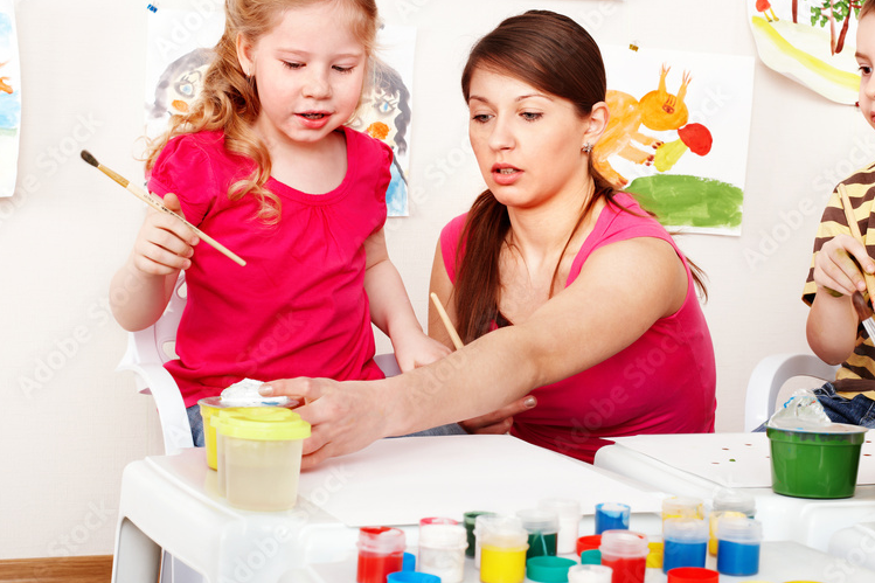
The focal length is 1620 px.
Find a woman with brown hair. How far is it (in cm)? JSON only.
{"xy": [541, 278], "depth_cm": 199.1}
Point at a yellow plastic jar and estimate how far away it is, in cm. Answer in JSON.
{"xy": [261, 458], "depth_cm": 132.0}
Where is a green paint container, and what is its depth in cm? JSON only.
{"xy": [816, 462], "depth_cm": 140.5}
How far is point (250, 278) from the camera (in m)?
2.024
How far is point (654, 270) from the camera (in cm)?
183.3
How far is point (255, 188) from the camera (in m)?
2.021
